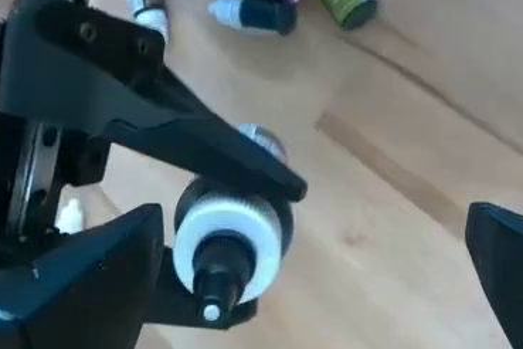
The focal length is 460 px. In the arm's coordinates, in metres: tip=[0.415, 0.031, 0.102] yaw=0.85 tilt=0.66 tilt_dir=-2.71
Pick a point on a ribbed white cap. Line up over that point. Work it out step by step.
Ribbed white cap: at (235, 226)
Spot straight below the gripper: (455, 173)
Gap right in the image ≈ -0.019 m
Gap up in the image ≈ 0.001 m
Image right, in the arm's axes = (cos(yaw), sin(yaw)) = (cos(0.85), sin(0.85)) = (0.660, 0.751)
Image up, in the arm's axes = (-sin(yaw), cos(yaw)) = (-0.751, 0.660)
Move = gap right * image right + gap up * image up = -0.019 * (0.660, 0.751) + 0.001 * (-0.751, 0.660) = (-0.013, -0.014) m
New position = tip + move = (0.415, 0.031) + (-0.013, -0.014) = (0.402, 0.017) m
Distance to move = sqrt((-0.013)^2 + (-0.014)^2) = 0.019 m
Already lined up (within 0.02 m)? 0.019 < 0.02, so yes
